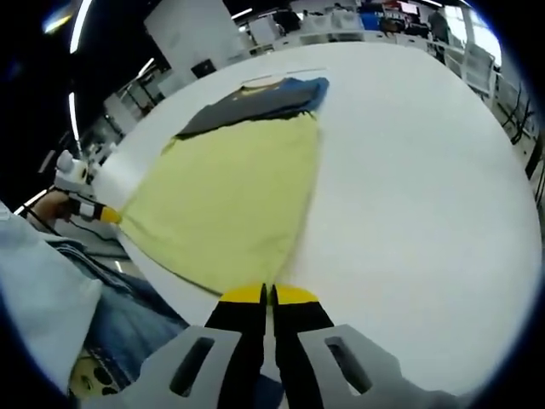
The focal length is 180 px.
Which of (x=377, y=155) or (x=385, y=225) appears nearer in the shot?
(x=385, y=225)

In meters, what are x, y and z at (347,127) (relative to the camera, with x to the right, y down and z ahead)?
(0.099, -0.097, 0.197)

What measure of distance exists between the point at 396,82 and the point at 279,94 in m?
0.25

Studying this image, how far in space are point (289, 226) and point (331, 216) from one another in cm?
3.6

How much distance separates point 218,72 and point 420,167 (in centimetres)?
138.2

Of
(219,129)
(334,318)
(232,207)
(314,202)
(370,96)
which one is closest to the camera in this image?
(334,318)

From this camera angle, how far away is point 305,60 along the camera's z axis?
47.5 centimetres

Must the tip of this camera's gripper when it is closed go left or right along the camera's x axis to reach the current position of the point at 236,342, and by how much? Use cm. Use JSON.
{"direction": "left", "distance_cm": 2.4}

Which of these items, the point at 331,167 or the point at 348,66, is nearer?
the point at 331,167

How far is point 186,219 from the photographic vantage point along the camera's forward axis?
0.660 ft

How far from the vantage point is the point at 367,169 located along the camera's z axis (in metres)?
0.15

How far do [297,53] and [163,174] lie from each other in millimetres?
772

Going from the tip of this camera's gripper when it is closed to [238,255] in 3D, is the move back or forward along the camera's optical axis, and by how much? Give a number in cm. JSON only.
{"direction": "forward", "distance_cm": 2.2}

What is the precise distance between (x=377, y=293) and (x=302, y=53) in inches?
34.21

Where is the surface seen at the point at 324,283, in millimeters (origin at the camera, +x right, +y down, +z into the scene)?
(40, 56, 116)

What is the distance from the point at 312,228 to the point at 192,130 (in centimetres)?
35.4

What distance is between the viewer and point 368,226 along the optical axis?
0.414 ft

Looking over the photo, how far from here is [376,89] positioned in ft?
0.76

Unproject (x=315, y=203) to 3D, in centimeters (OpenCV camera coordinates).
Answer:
(4.1, -0.1, 15.6)

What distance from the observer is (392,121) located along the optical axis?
0.583ft

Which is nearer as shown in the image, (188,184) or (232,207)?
(232,207)

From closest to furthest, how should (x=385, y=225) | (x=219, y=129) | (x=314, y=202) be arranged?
(x=385, y=225), (x=314, y=202), (x=219, y=129)

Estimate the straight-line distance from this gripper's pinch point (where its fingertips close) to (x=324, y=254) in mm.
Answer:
35

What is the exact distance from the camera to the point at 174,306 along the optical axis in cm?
14.5

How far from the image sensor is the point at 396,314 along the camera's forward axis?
0.08 meters

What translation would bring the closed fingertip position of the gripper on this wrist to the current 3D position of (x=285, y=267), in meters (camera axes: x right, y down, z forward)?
(0.001, -0.007, 0.006)

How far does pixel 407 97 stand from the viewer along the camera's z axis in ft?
0.64
